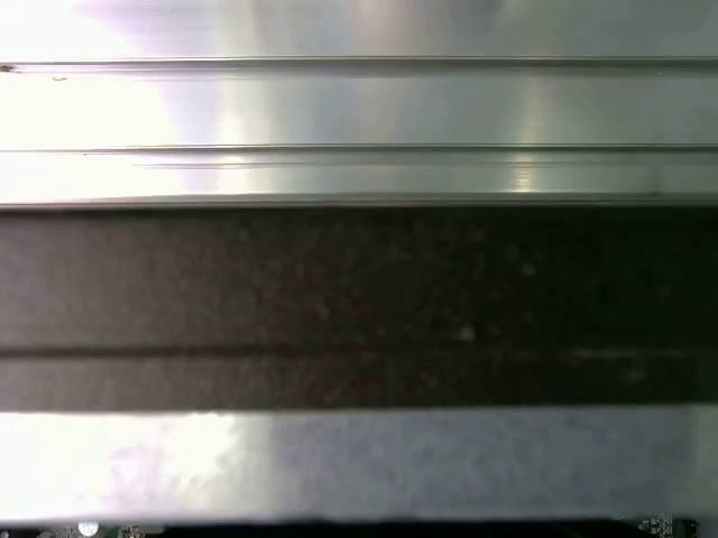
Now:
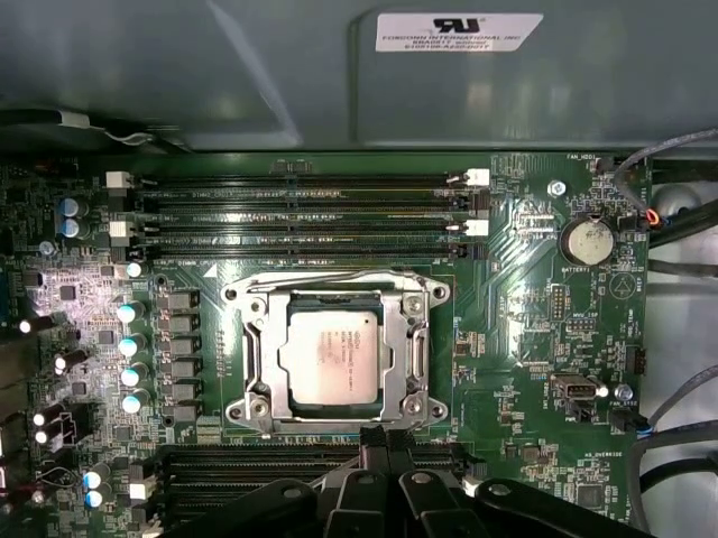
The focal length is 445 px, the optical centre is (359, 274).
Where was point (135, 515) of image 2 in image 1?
out of view
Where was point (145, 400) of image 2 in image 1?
out of view
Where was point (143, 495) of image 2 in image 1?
out of view
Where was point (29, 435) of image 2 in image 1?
out of view
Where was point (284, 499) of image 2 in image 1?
on the gripper
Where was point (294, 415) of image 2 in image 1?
out of view
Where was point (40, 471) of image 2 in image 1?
out of view
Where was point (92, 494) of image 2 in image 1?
out of view
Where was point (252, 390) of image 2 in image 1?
out of view
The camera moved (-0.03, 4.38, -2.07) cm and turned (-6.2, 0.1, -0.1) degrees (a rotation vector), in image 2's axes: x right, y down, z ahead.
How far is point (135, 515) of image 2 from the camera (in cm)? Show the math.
Same point in image 1: out of view, so can't triangulate
Estimated depth ≈ 19.1 cm
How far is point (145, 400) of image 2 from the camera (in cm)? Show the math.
Same point in image 1: out of view, so can't triangulate
Estimated depth ≈ 20.2 cm
